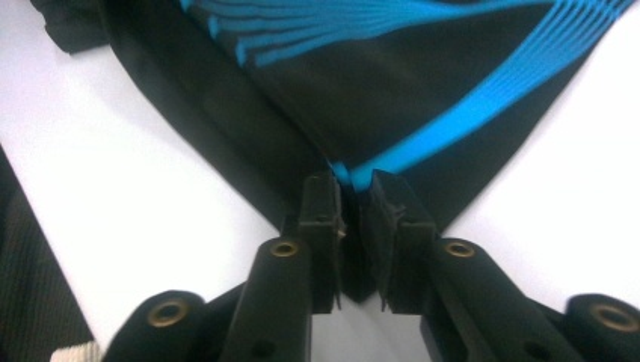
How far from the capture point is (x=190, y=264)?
127mm

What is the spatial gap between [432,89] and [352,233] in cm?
8.4

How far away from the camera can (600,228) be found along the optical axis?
5.24 inches

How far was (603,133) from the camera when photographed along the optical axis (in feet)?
0.493

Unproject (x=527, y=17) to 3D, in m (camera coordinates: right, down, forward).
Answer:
(0.112, -0.088, 0.174)

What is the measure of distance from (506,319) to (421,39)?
151 millimetres

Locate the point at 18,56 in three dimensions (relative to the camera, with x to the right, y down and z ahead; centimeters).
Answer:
(-15.3, -6.3, 16.7)

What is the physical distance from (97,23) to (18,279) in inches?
5.19

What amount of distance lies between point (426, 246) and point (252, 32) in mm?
142

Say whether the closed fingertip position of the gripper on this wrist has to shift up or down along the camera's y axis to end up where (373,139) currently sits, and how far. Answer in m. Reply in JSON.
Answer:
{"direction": "up", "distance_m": 0.023}

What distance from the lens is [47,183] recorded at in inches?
5.51

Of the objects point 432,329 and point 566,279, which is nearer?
point 432,329

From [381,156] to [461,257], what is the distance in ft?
0.223

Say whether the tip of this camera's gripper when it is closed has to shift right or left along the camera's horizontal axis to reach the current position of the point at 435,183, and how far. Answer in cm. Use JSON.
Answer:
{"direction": "right", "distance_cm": 3.4}

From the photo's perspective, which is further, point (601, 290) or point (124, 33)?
point (124, 33)

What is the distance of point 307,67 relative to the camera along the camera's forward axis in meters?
0.157

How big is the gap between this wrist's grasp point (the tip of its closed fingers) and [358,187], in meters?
0.008

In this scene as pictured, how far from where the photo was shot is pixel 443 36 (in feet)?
0.546

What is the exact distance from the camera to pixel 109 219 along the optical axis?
0.134 metres

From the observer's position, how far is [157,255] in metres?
0.128

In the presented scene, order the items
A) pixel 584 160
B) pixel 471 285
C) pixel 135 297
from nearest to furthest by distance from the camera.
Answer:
pixel 471 285 → pixel 135 297 → pixel 584 160

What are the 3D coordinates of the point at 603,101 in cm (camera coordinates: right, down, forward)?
(13.7, -3.8, 15.7)

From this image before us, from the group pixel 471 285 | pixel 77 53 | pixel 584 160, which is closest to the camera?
pixel 471 285

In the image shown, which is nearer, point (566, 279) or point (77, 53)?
point (566, 279)

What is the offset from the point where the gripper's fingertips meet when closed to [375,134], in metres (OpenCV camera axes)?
(0.014, -0.025, 0.022)

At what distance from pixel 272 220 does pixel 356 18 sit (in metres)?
0.121

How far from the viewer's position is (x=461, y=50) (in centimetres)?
16.3
